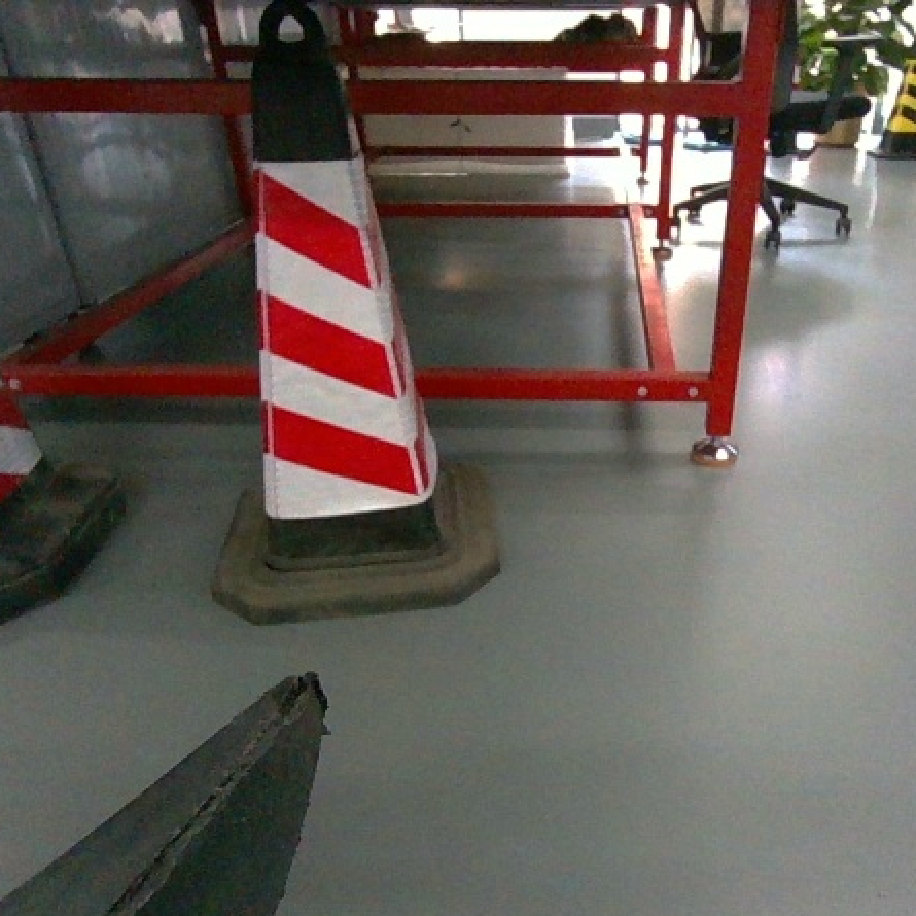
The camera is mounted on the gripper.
1. How wide does the red strip near column 295, row 221 measure?
1. 12.0 cm 2. 5.5 cm 3. 26.0 cm
2
